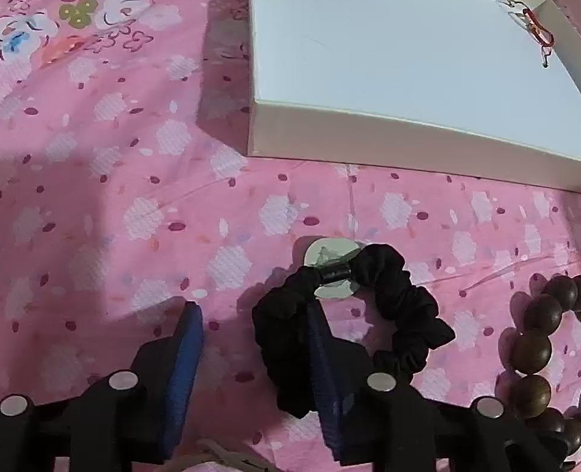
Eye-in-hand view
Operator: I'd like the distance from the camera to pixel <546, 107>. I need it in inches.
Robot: 8.7 inches.
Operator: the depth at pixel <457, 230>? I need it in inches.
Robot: 6.3 inches.
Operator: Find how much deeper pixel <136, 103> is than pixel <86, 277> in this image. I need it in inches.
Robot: 1.3 inches.
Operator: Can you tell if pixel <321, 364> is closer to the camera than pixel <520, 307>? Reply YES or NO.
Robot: YES.
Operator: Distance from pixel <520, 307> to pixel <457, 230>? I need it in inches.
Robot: 2.0 inches.
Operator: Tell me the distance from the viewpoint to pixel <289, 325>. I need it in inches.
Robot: 4.6 inches.
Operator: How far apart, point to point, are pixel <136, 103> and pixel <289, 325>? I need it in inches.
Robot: 4.6 inches.
